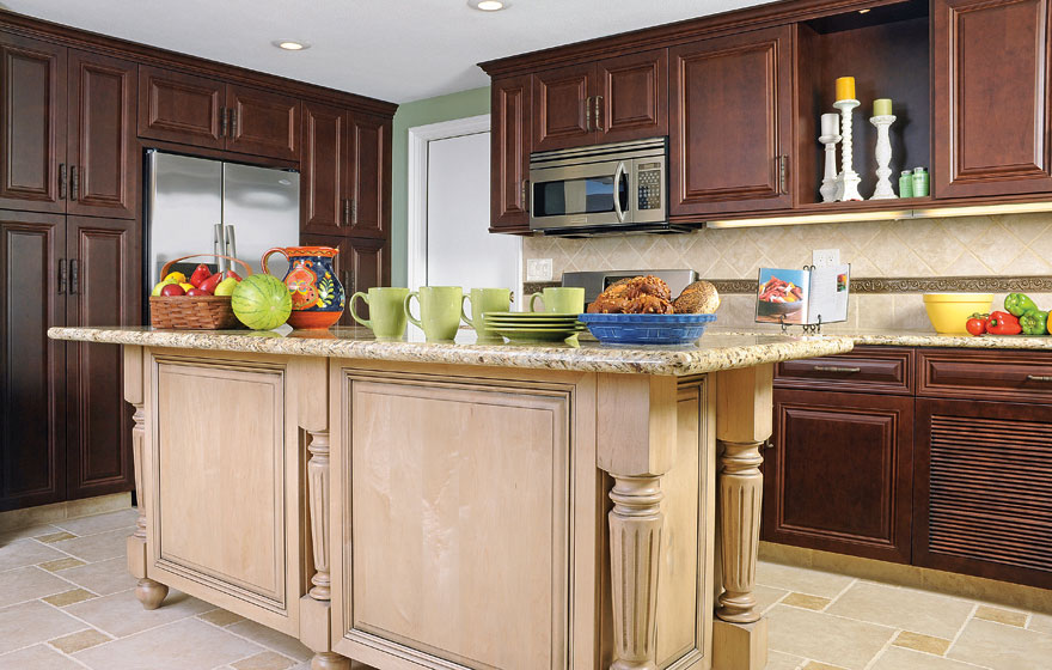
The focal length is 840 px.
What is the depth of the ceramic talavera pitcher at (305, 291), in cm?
244.3
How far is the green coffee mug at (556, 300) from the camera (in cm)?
188.9
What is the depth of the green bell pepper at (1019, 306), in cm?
310.9
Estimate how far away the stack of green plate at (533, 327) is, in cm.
180.7
